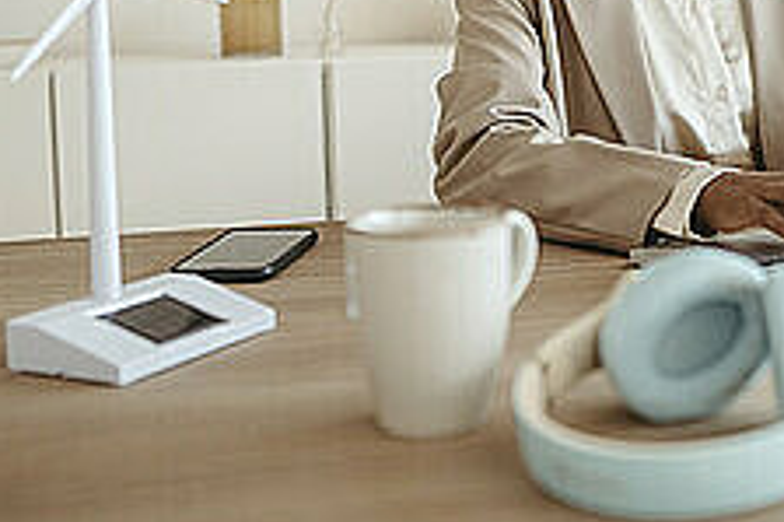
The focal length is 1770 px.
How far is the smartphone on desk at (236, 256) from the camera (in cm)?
139.4
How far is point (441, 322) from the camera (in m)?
0.92
